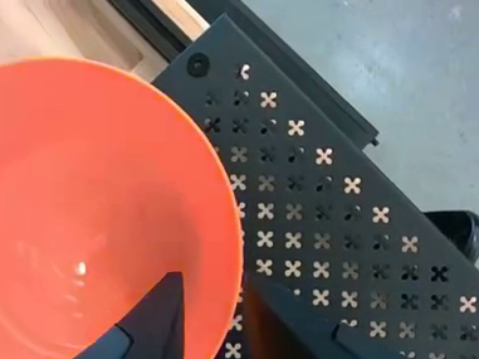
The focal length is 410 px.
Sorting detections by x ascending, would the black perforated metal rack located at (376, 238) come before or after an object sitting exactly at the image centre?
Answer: After.
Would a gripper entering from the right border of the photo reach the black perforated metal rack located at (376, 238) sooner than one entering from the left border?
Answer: Yes.
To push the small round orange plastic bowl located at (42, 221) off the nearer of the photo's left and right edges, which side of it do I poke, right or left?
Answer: Right.
